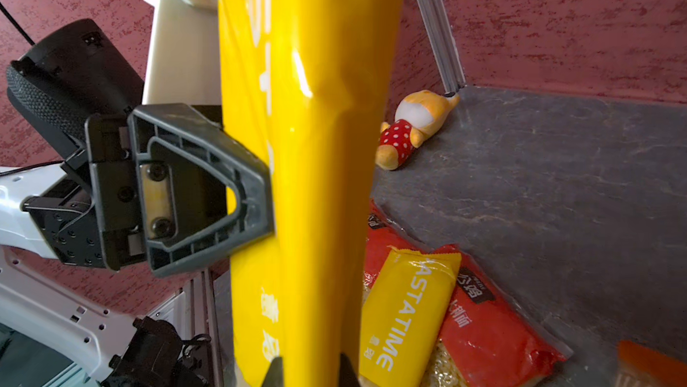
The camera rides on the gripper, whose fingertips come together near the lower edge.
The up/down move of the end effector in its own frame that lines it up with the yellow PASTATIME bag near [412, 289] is 162 mm down.
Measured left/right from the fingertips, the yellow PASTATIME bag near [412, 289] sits 119 mm right.
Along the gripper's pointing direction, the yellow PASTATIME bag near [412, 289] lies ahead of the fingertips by 207 mm.
